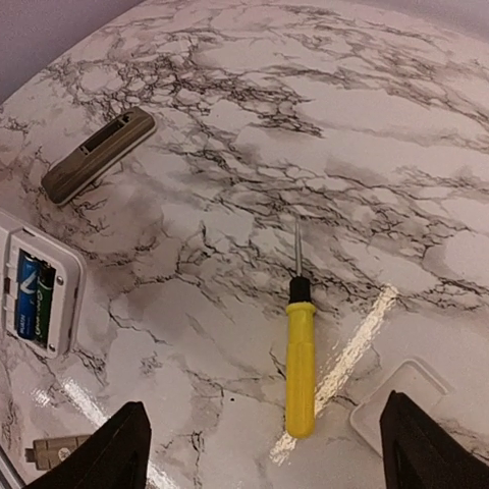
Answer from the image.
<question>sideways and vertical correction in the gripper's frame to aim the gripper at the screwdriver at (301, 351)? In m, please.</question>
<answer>To center the screwdriver at (301, 351) on the tool axis, the gripper moves 0.023 metres right and 0.057 metres down.</answer>
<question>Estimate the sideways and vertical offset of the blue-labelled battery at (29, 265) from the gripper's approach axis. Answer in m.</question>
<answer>The gripper should go 0.095 metres left and 0.025 metres up.</answer>
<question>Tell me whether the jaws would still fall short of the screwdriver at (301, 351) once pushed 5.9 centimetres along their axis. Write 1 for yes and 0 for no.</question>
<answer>1</answer>
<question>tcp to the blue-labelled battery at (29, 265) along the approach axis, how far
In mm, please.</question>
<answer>Estimated 44 millimetres.</answer>
